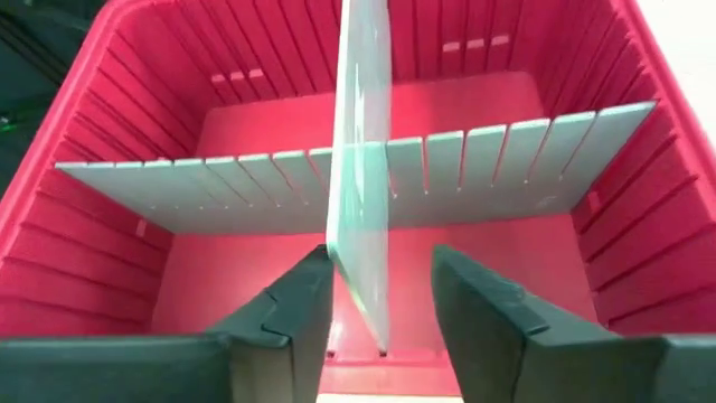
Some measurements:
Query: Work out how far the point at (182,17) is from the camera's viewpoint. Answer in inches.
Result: About 18.1 in.
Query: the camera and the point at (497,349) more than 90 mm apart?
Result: Nope.
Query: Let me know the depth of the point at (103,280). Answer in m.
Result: About 0.396 m.
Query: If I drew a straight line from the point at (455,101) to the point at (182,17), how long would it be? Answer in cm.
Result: About 38.3 cm.
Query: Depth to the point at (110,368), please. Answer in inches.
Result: About 1.4 in.
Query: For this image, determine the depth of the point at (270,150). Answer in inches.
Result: About 21.6 in.
